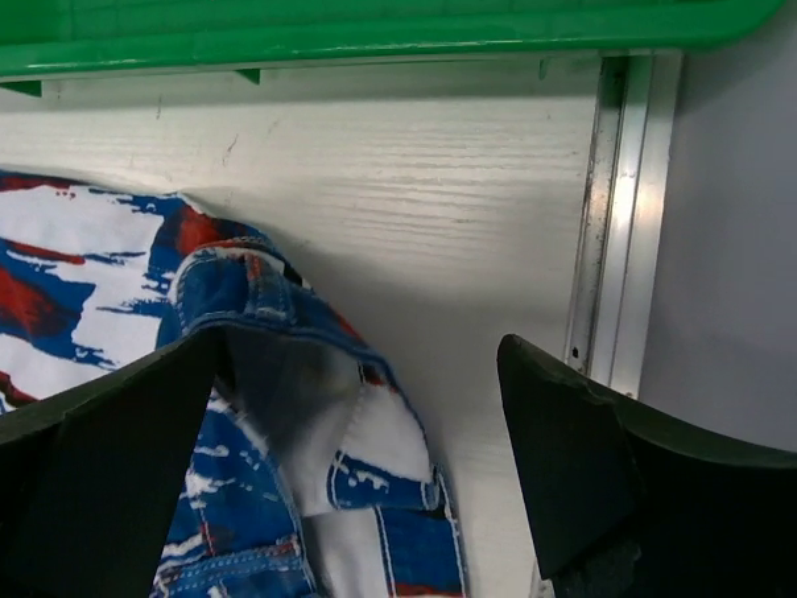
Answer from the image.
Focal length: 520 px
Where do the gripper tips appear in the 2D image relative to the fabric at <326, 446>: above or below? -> above
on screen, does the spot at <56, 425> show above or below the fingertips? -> below
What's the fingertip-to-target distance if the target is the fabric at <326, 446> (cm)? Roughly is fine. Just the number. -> 9
